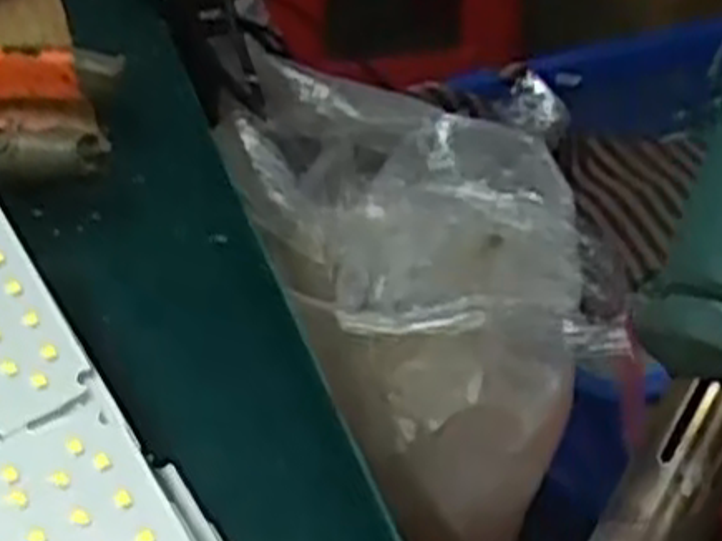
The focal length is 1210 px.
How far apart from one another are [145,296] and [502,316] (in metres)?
0.258

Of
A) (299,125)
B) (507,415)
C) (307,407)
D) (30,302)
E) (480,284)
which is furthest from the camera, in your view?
(299,125)

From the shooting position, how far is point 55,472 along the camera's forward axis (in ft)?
0.789

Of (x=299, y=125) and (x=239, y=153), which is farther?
(x=299, y=125)

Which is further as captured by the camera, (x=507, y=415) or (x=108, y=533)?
(x=507, y=415)

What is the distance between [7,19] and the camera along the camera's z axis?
1.354 feet

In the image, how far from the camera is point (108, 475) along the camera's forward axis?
9.51 inches

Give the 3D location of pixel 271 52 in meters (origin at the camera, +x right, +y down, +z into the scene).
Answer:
(-0.046, -0.111, 0.621)

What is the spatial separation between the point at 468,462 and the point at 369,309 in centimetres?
9.9

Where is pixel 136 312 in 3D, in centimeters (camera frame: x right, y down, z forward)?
(-6.0, 1.1, 32.1)

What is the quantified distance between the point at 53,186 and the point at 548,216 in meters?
0.303

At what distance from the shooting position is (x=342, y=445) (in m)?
0.292

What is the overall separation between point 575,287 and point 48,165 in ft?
1.033

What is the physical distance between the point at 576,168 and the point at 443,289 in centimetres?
53.2

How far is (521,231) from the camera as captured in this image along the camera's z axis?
595 mm

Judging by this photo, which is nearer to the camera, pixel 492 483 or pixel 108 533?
pixel 108 533

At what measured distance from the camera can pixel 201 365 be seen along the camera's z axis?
31.0 cm

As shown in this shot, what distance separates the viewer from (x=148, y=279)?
0.331 metres

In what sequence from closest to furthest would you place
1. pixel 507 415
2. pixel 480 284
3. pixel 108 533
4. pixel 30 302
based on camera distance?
1. pixel 108 533
2. pixel 30 302
3. pixel 507 415
4. pixel 480 284

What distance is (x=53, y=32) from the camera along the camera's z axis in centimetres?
40.9

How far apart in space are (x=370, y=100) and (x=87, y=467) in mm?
418

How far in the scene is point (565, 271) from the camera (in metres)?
0.589

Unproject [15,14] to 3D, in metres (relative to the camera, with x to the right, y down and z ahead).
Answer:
(-0.118, -0.088, 0.416)
